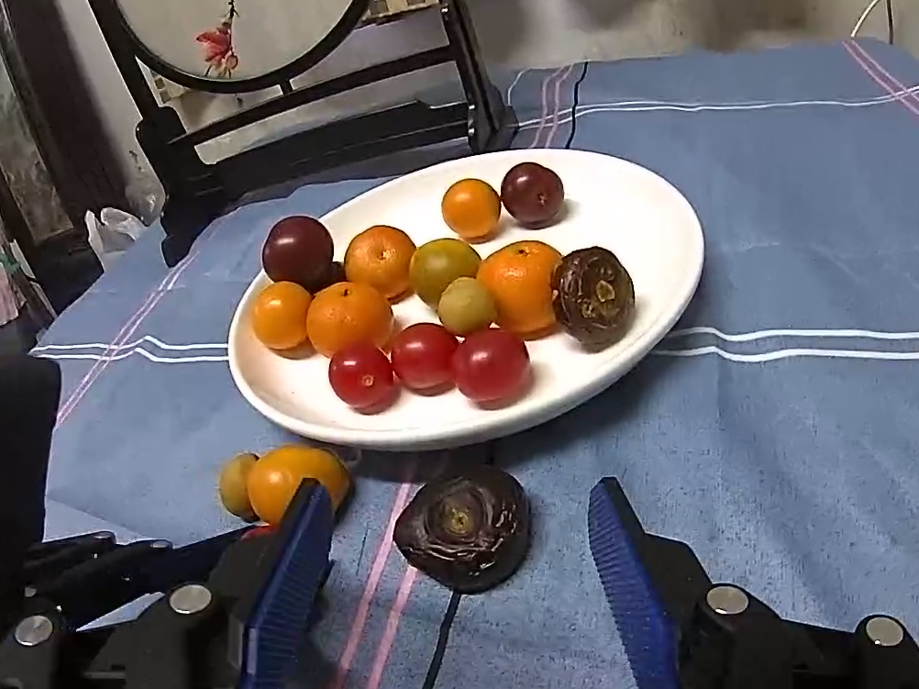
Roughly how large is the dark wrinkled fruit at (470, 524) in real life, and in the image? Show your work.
Actual size ≈ 4.3 cm
Endpoints: (435, 578), (505, 472)
Size in pixels = √((505 − 435)² + (578 − 472)²) = 127 px
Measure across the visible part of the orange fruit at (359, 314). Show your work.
Actual size ≈ 4.4 cm
Endpoints: (305, 325), (391, 308)
Size in pixels = √((391 − 305)² + (325 − 308)²) = 88 px
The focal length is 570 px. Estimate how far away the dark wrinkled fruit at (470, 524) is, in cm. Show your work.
Depth = focal length × actual size / size in pixels = 570 × 4.3 / 127 = 19.3 cm
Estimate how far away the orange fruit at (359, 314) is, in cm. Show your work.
Depth = focal length × actual size / size in pixels = 570 × 4.4 / 88 = 28.5 cm
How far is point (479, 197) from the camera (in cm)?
33.3
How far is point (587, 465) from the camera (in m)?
0.207
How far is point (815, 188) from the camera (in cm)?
29.6
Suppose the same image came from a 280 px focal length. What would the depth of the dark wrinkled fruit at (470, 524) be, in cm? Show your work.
Depth = focal length × actual size / size in pixels = 280 × 4.3 / 127 = 9.5 cm
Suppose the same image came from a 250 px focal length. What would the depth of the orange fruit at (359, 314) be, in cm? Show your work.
Depth = focal length × actual size / size in pixels = 250 × 4.4 / 88 = 12.5 cm
